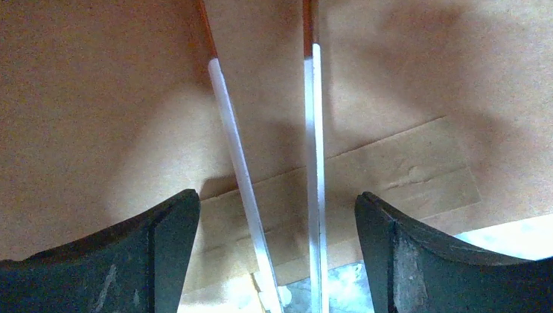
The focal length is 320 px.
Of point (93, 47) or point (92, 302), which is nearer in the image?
point (92, 302)

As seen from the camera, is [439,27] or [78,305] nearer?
[78,305]

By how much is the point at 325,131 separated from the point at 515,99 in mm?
98

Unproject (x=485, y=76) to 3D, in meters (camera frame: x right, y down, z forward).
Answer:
(0.107, -0.041, 0.160)

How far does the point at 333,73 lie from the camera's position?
0.16m

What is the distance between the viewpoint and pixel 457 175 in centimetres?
15.6

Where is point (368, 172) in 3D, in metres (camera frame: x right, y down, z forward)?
(0.046, 0.008, 0.159)

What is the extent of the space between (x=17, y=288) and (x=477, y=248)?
0.10m

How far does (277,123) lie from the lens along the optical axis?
0.535 ft

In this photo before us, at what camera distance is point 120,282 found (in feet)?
0.27

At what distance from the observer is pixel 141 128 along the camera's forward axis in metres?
0.17

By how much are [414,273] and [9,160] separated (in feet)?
0.64

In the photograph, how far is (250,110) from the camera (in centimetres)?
16.4

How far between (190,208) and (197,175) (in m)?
0.03

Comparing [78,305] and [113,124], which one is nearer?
[78,305]

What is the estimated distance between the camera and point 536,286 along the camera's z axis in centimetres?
4.4

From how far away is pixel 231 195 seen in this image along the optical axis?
0.16m

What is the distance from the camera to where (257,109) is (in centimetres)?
16.4

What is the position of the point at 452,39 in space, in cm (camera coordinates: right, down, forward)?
(9.1, -6.1, 16.2)

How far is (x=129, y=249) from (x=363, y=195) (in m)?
0.09
